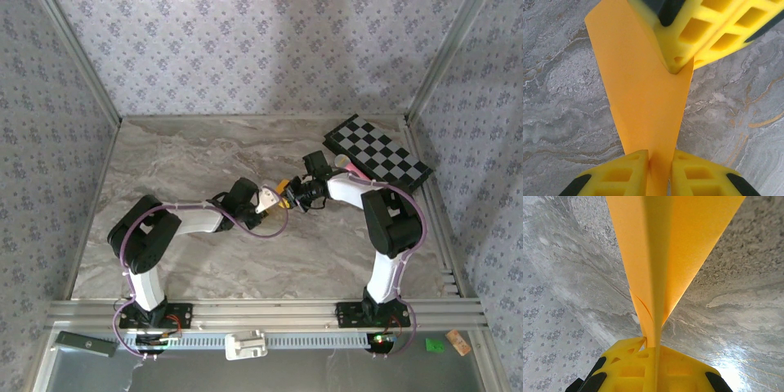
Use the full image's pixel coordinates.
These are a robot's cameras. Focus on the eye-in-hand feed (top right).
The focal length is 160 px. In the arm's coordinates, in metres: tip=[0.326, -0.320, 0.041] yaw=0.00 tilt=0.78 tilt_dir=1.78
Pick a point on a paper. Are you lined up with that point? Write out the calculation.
Paper: pixel (645, 102)
Going straight down, the gripper lands at: (657, 158)
Gap right in the image ≈ -0.010 m
Gap up in the image ≈ 0.037 m
Image right, in the arm's axes = (cos(yaw), sin(yaw)) = (cos(0.00), sin(0.00)) = (1.000, 0.000)
Image up, in the arm's axes = (-sin(yaw), cos(yaw)) = (0.000, 1.000)
Move = gap right × image right + gap up × image up = -0.010 × (1.000, 0.000) + 0.037 × (0.000, 1.000) = (-0.010, 0.037) m
Goal = tip + move = (0.326, -0.320) + (-0.010, 0.037) = (0.316, -0.283) m
Length of the move = √((-0.010)² + 0.037²) = 0.038 m
Lined up (within 0.02 m)? 0.038 ≥ 0.02, so no
